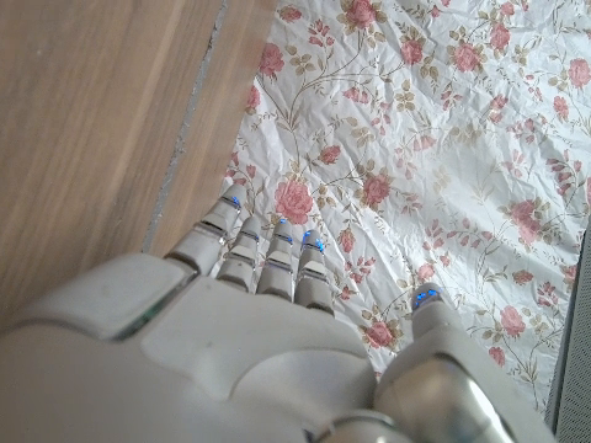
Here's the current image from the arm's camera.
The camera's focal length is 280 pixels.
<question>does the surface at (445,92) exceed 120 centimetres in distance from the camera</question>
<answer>No.</answer>
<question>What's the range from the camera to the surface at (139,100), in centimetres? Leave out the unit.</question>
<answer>18.8</answer>
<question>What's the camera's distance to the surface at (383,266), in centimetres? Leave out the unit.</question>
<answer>55.7</answer>
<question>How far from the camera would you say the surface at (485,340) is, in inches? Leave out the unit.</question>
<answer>22.7</answer>
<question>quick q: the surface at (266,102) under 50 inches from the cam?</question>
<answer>Yes.</answer>
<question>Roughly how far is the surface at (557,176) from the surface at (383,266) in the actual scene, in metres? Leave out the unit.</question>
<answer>0.448</answer>
